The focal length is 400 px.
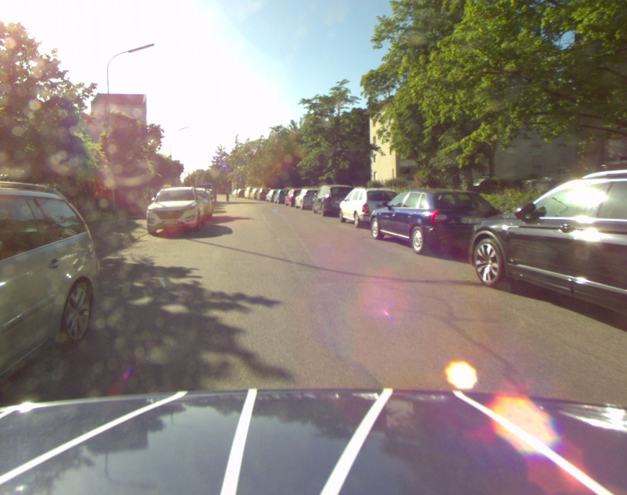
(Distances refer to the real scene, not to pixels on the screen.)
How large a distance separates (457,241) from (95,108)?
68648 millimetres

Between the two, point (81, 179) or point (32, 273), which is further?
point (81, 179)

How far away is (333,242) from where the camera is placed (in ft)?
36.1

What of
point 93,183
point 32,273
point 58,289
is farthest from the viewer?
point 93,183

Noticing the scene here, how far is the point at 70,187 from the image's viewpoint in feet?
65.9

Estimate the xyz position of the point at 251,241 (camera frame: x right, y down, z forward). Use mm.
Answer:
(-1751, -159, 10972)

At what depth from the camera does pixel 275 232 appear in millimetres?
13165

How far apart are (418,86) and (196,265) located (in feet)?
34.3

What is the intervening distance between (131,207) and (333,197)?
656 inches

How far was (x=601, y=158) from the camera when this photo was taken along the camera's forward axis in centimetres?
2325

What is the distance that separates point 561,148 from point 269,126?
43.3m

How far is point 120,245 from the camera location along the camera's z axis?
37.3 feet

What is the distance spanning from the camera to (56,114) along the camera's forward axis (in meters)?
12.9

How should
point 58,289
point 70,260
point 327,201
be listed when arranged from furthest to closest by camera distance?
point 327,201, point 70,260, point 58,289

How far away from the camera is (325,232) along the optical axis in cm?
1334

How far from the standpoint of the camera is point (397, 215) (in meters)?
9.91

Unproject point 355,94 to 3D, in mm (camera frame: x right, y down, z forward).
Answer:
(4529, -16917, 43567)

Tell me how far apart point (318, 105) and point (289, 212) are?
26003 millimetres

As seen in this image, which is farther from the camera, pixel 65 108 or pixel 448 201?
pixel 65 108

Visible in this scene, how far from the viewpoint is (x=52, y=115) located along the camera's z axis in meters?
12.0

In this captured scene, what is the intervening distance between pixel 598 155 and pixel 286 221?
17751 mm

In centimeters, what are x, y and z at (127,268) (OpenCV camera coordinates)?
(-395, 47, 814)

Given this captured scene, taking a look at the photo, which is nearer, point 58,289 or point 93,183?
point 58,289
